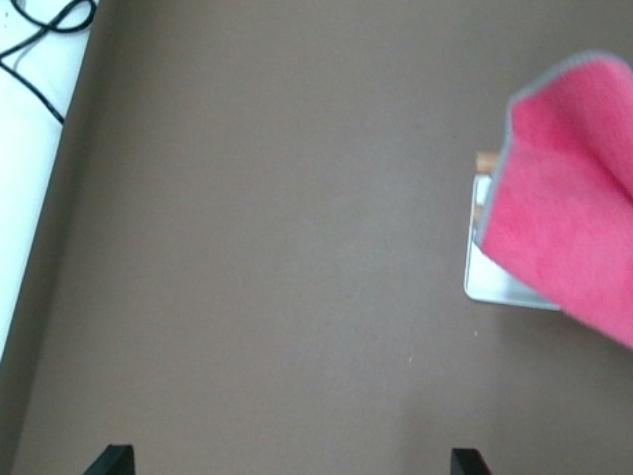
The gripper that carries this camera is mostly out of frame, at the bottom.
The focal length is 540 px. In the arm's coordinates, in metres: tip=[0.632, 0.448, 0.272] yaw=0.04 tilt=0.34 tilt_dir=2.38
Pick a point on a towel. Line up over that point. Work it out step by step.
Towel: at (632, 221)
Going straight down, the gripper lands at: (399, 384)
Gap right in the picture ≈ 0.142 m
Gap up in the picture ≈ 0.093 m
Picture right, in the arm's axes = (cos(yaw), sin(yaw)) = (cos(0.04), sin(0.04)) = (0.999, 0.040)
Picture up, in the arm's axes = (-sin(yaw), cos(yaw)) = (-0.040, 0.999)
Move = gap right × picture right + gap up × picture up = 0.142 × (0.999, 0.040) + 0.093 × (-0.040, 0.999) = (0.138, 0.099) m
New position = tip + move = (0.632, 0.448) + (0.138, 0.099) = (0.770, 0.547) m
Length of the move = √(0.138² + 0.099²) = 0.170 m
Already lined up (within 0.02 m)? 0.170 ≥ 0.02, so no
